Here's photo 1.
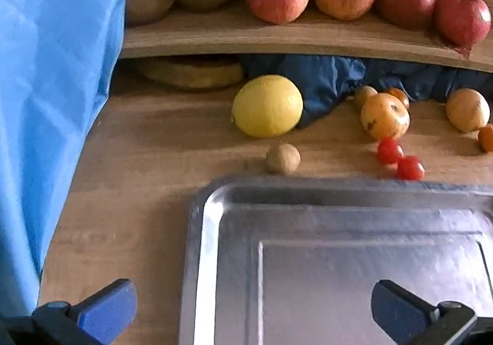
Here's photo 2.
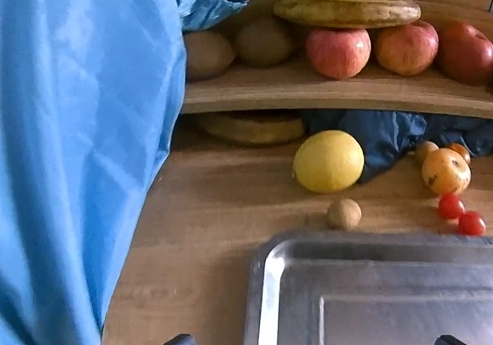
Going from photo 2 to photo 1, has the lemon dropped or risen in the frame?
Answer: Risen
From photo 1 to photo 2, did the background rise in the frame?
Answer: No
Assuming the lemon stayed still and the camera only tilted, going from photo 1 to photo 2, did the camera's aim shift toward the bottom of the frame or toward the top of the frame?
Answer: Toward the top of the frame
